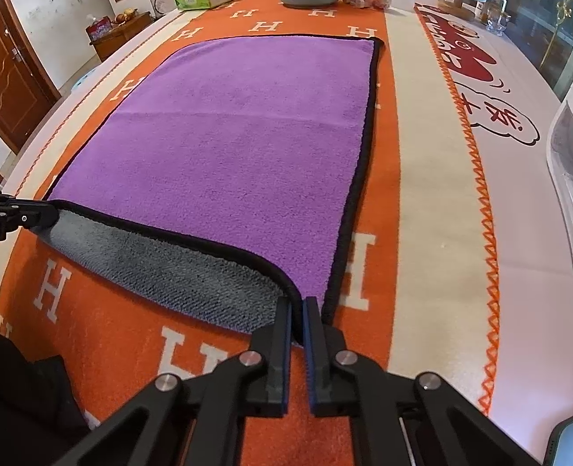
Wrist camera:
Q1. what depth is the point at column 343, row 372 at
No need to be exact.
A1. 7 centimetres

Q2. Please report the distance between the lens and the point at column 261, row 201. No need to be exact.
A2. 17 centimetres

Q3. Let me know the depth of the point at column 218, row 402. No need to be exact.
A3. 5 centimetres

Q4. How far is the point at column 72, row 277 from me, looking through this camera? No need to be exact.
A4. 17 centimetres

Q5. Tell me the distance from the camera to the point at column 232, row 136. No need to be exact.
A5. 21 centimetres

Q6. What's the depth of the point at column 446, row 196 in this frame? No need to be exact.
A6. 17 centimetres

Q7. From the point at column 232, row 136, how far is the point at column 72, row 277? No need to be exact.
A7. 18 centimetres

Q8. I'd like the distance from the camera to the point at column 349, row 281. No need to be exact.
A8. 15 centimetres

